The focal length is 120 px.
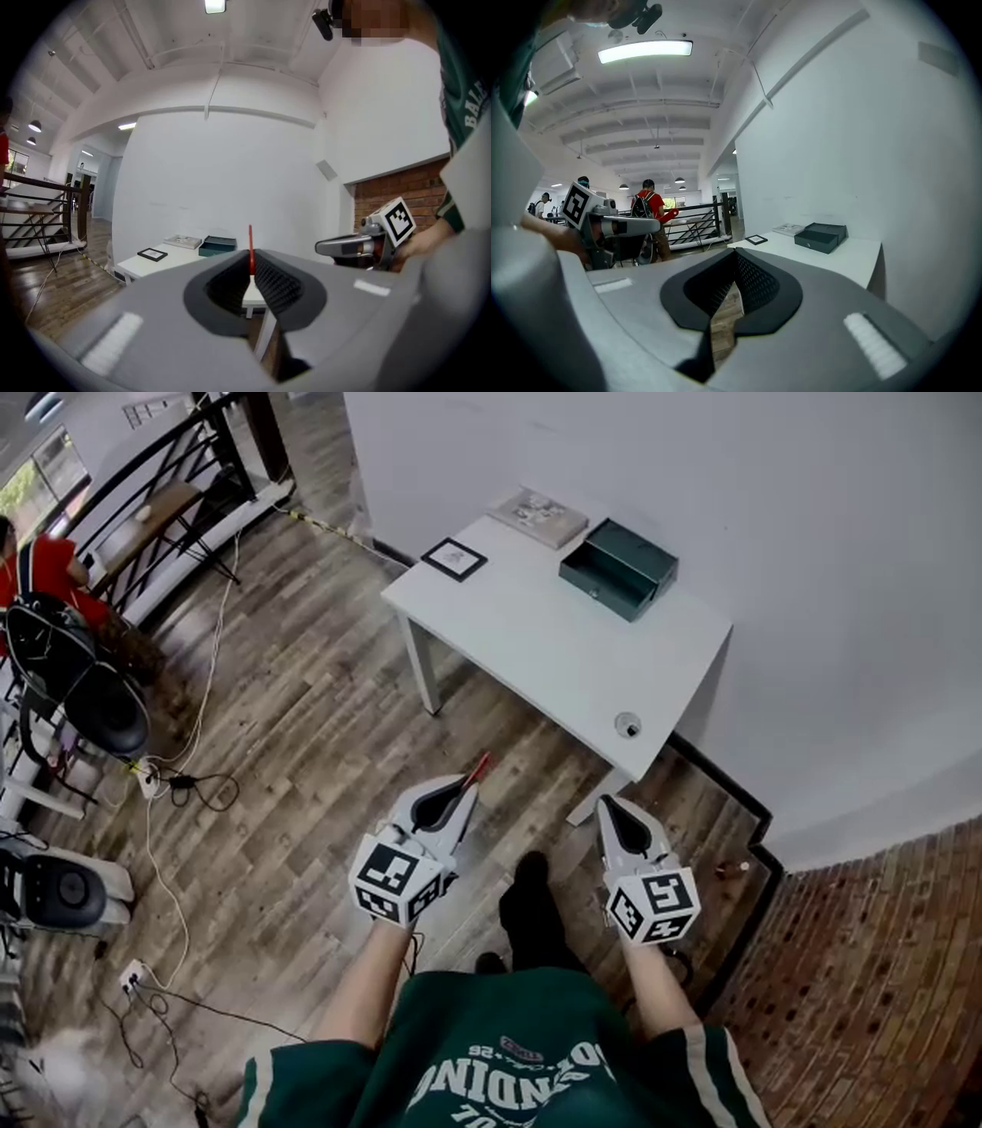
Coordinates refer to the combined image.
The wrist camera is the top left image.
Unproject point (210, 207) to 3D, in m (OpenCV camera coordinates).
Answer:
(-0.313, 0.112, 0.961)

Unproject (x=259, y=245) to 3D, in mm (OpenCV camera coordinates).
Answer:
(113, 442, 941)

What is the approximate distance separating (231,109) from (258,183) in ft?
2.780

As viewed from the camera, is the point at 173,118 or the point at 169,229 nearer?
the point at 169,229

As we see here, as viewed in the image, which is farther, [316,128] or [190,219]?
[316,128]

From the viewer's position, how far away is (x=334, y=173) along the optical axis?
0.931 meters

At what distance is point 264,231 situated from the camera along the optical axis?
96.1cm

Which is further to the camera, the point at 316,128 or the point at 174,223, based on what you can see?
the point at 316,128

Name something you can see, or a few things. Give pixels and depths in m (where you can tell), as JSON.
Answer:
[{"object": "red stick", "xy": [251, 249]}, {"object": "box", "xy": [219, 244], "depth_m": 0.800}]

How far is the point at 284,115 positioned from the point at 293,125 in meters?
0.152

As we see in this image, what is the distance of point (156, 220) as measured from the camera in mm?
913

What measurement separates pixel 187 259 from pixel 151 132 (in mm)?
1396

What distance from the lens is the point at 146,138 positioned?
99.2 centimetres

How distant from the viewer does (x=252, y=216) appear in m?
0.974

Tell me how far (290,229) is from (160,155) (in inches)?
56.77

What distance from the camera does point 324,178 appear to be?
41.46 inches

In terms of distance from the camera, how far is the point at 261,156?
1038 mm
